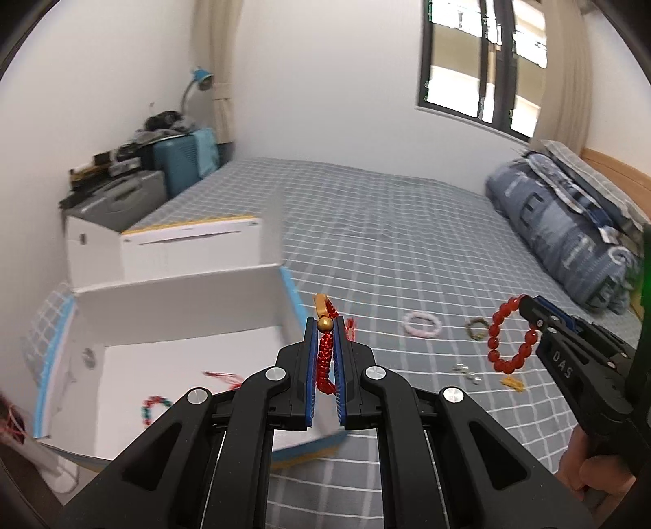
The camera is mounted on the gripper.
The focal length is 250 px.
Input: If you stretched a string from the spot at pixel [446, 172] straight to the spot at pixel [257, 98], how long would it be? Tell me briefly.
Output: 1.073 metres
Input: Along the viewing direction, how far away is the spot at pixel [257, 98]? Tell me briefly.
Output: Around 1.079 metres.
Input: How far from the camera would you say the spot at pixel [235, 340] is? Tell me briefly.
Output: About 0.363 metres from the camera.
Input: From where this photo was taken, how far away is the spot at pixel [164, 258]? Answer in a sentence.
Output: It's roughly 0.472 metres from the lens.
Input: Depth-wise, which is further back, the spot at pixel [416, 186] or the spot at pixel [424, 322]? Answer in a sentence.
Output: The spot at pixel [416, 186] is farther.
Input: Work out how far the spot at pixel [424, 322] is from the spot at pixel [164, 258]. Tell me briefly.
Output: roughly 0.554 metres
